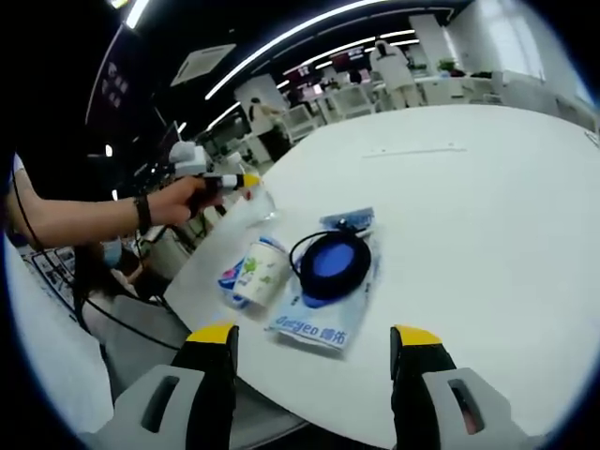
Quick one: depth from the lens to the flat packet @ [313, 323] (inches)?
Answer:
8.6in
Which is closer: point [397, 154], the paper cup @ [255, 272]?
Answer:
The paper cup @ [255, 272]
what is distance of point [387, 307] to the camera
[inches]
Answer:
8.1in
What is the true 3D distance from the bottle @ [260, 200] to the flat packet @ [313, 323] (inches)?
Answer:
12.8in
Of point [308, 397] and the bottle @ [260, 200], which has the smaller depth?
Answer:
Point [308, 397]
